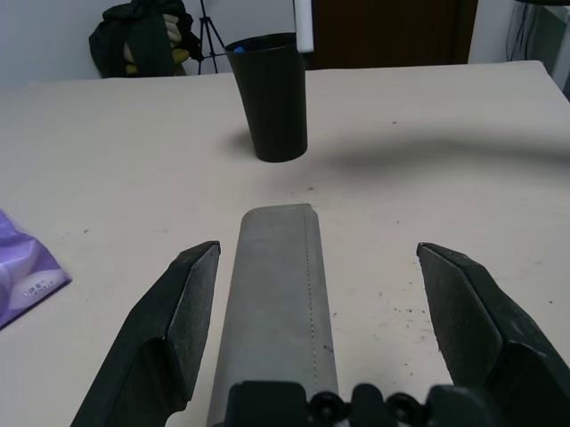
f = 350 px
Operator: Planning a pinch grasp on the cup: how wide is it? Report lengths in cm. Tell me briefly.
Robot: 6.2 cm or so.
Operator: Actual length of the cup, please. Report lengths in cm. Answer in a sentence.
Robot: It comes to about 13.5 cm.
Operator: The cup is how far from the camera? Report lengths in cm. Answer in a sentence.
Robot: It's roughly 32.8 cm from the lens.
